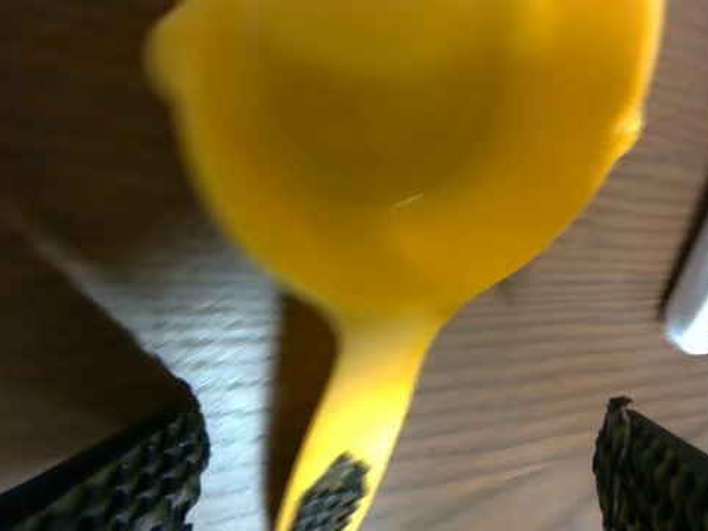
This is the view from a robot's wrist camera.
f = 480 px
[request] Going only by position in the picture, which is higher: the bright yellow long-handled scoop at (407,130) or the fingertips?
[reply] The bright yellow long-handled scoop at (407,130)
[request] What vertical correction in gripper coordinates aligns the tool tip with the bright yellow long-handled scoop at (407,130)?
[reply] Up: 5.6 cm
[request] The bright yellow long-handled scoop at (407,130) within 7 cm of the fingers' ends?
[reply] Yes
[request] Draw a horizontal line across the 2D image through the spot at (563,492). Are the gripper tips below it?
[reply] No
